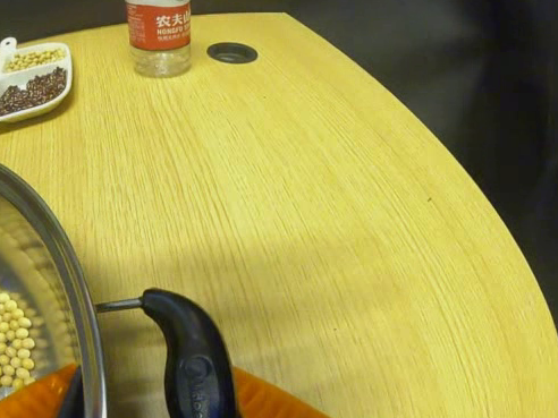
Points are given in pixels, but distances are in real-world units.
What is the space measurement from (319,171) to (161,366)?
0.182 m

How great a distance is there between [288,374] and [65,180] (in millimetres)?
202

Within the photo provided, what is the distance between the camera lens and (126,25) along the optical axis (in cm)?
40.4

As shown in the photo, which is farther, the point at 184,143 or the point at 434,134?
the point at 434,134

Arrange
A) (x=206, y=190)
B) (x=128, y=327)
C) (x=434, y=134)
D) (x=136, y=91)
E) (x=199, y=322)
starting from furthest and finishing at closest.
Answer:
(x=434, y=134), (x=136, y=91), (x=206, y=190), (x=128, y=327), (x=199, y=322)

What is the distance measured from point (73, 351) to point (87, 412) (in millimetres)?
58

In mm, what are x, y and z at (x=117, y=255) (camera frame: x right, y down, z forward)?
(-91, 31, 191)

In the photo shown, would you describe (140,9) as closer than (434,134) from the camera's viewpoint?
Yes

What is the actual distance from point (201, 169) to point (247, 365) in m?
0.150

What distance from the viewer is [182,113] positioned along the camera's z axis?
28.6 cm

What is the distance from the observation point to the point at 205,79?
327 mm

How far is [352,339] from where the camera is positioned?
188 mm

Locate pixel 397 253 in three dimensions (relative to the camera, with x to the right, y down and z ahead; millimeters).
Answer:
(81, 31, 233)

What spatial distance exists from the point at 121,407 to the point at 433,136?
350 millimetres

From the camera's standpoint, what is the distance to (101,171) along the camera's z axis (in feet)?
0.757

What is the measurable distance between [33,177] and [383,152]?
0.278 metres

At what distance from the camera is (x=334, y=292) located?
0.672 feet

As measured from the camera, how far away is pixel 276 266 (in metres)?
0.208

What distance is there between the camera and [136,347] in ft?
0.519

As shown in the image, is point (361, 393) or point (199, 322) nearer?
point (199, 322)

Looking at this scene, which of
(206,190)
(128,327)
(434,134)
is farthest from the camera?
(434,134)

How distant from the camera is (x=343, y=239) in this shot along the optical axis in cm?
23.1

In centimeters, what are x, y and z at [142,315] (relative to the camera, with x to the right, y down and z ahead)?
(-6.7, 6.3, 17.0)
